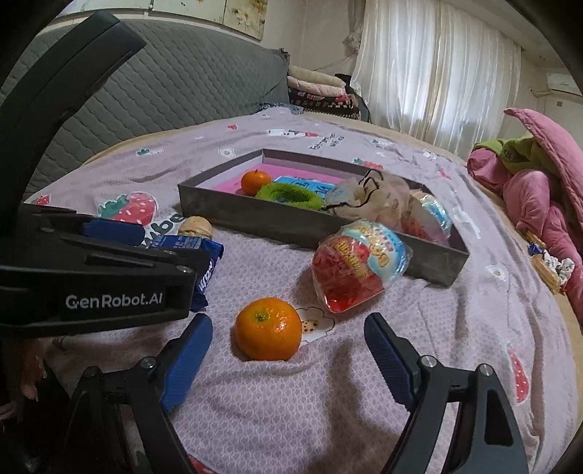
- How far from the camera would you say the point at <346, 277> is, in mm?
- About 131 mm from the camera.
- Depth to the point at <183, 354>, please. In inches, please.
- I'd say 3.1 in.
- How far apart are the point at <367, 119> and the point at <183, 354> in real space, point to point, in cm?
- About 277.3 cm apart.
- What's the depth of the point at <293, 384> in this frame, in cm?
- Around 10.7 cm.
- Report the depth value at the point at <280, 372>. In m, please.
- The depth is 0.110 m.
